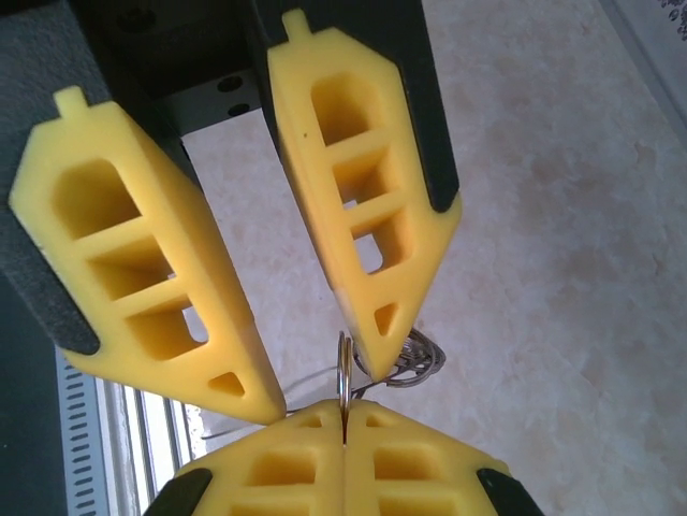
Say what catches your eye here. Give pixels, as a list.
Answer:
- keyring (345,371)

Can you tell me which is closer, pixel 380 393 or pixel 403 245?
pixel 403 245

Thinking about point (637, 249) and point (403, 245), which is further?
point (637, 249)

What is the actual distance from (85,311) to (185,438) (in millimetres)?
443

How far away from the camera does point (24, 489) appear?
0.43 meters

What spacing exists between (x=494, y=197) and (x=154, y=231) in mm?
530

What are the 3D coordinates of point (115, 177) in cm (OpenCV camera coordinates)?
(-3.7, -1.4, 6.8)

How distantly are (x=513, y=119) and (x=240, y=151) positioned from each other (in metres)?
0.37

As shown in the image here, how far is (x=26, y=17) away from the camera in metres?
0.06

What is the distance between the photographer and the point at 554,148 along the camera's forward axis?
1.851 ft

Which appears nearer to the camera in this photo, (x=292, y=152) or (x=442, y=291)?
(x=292, y=152)

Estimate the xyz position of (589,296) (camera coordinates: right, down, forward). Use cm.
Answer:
(29.6, 4.0, 50.5)

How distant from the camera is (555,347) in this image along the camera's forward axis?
19.13 inches

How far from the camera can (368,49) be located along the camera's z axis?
6.8 centimetres

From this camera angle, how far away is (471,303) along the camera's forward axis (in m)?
0.50

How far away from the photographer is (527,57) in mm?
608

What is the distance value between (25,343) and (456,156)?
1.863ft

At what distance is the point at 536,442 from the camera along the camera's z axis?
45.6cm
